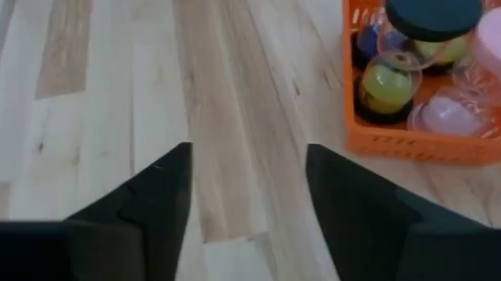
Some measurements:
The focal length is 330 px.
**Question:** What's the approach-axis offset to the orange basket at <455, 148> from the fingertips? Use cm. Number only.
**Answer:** 7.7

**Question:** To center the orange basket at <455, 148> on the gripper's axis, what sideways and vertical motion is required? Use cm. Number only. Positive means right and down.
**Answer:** (+13.0, +3.8)

